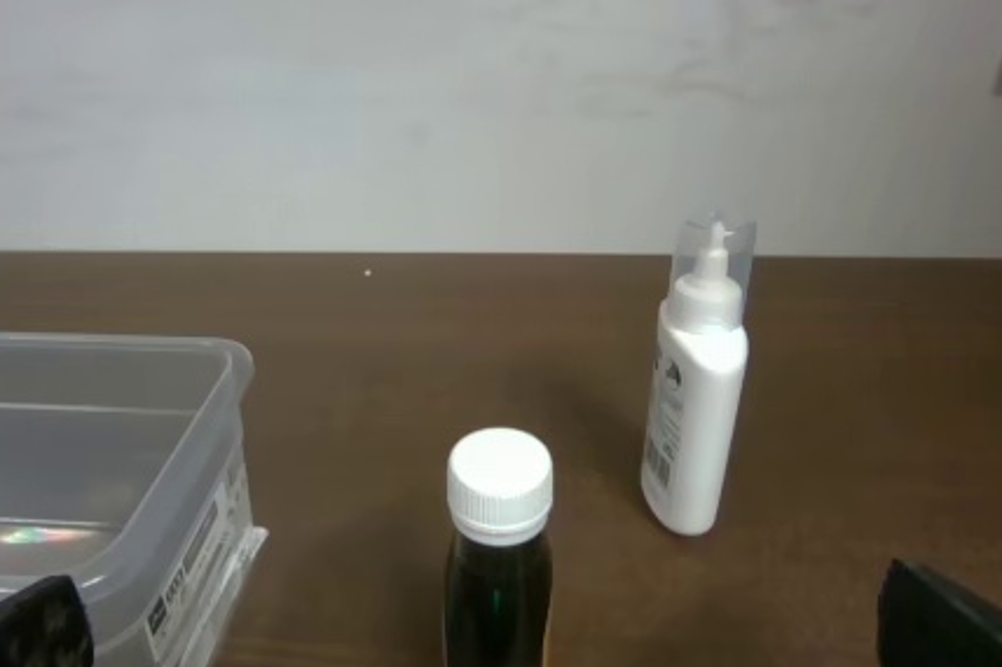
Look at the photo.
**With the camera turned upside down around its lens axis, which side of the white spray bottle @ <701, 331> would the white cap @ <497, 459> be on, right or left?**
Right.

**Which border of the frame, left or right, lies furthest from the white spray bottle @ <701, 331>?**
Left.

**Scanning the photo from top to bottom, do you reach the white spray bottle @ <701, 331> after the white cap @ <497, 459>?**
No.

